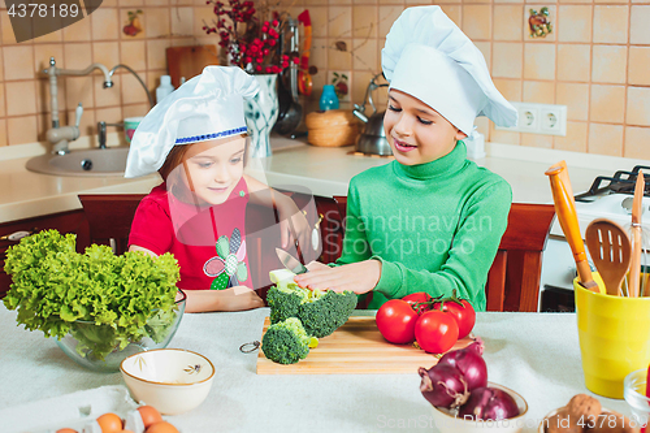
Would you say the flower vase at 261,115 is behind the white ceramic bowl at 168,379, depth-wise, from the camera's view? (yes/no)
Yes.
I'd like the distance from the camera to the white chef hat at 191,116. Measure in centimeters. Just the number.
215.3
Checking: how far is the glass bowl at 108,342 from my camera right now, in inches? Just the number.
65.6
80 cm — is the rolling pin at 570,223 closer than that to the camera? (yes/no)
No.
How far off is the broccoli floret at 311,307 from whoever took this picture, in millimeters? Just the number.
1779
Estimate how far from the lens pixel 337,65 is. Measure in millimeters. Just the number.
4018
